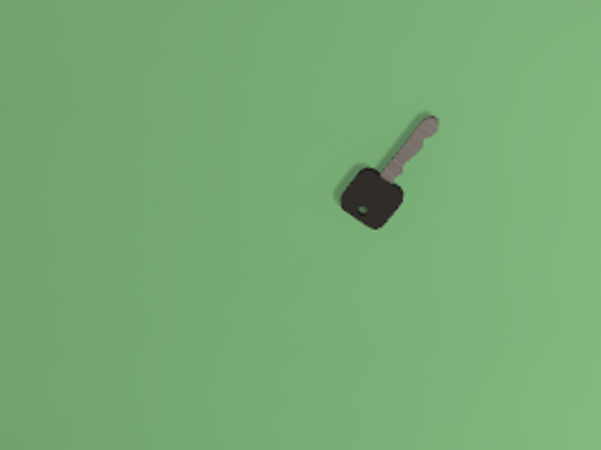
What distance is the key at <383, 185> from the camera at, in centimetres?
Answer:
Somewhere near 44.9 centimetres.
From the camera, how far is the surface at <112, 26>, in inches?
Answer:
That's 17.4 inches.
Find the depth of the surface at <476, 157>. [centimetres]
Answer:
Maybe 44.1 centimetres.
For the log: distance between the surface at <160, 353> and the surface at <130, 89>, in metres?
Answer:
Around 0.117 metres.
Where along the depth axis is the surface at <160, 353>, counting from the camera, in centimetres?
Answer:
Maybe 50.1 centimetres.
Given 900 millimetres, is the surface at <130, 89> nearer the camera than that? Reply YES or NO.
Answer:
YES
